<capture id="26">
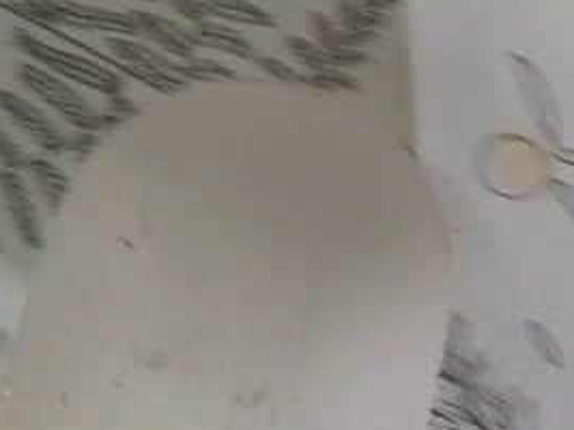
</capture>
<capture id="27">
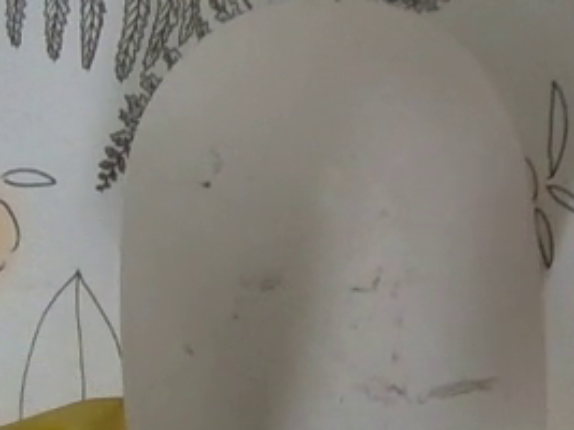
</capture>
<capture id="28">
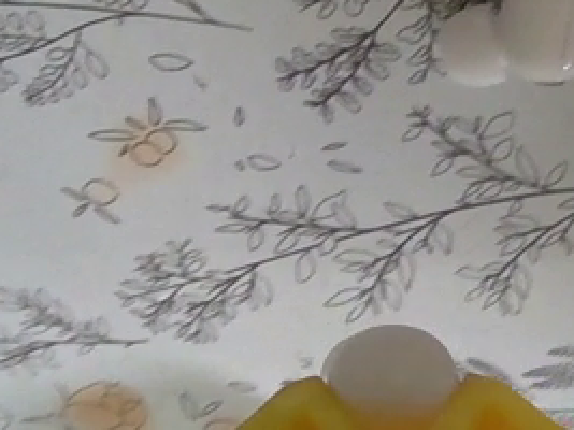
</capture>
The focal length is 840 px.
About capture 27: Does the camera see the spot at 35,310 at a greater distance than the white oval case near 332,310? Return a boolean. True
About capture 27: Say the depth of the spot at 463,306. Its depth is about 8.2 cm.
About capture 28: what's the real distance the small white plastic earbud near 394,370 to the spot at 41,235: 9.1 cm or so.
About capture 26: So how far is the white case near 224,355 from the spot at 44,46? Around 5.0 cm.
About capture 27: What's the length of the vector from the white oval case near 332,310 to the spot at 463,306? 1.3 cm
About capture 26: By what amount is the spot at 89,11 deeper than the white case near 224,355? Looks like 2.3 cm.
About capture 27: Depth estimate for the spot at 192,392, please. About 8.5 cm from the camera.
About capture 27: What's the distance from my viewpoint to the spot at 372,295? About 8.1 cm.
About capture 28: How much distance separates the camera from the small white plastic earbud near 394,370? 9.4 cm.
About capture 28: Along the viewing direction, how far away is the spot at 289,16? I'd estimate 13.1 cm.
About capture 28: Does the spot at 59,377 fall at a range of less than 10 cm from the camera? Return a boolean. False
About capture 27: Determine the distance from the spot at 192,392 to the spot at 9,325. Close to 3.7 cm.
